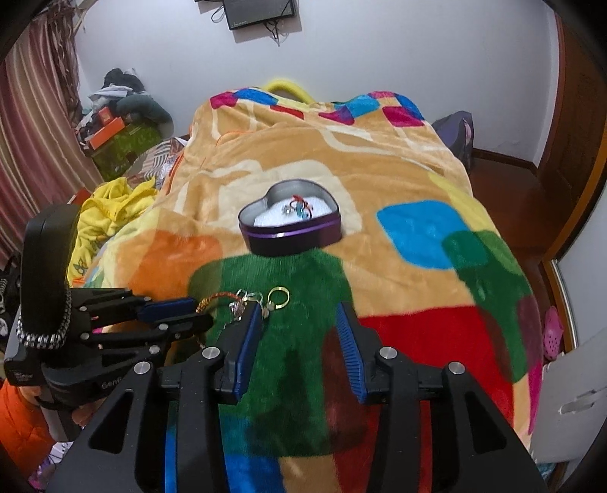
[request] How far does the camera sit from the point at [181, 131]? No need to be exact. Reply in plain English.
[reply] It's about 153 cm away.
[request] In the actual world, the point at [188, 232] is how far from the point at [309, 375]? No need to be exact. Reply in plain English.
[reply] I get 21 cm.
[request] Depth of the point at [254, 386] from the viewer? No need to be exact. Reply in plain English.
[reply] Around 14 cm.
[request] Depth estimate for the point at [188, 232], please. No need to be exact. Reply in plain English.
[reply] Around 27 cm.
